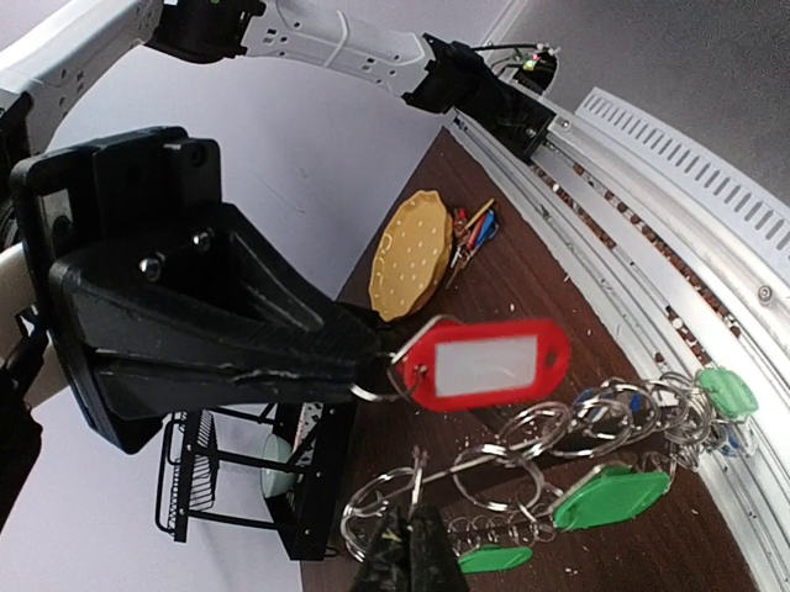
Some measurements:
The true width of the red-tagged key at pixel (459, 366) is 2.2 cm.
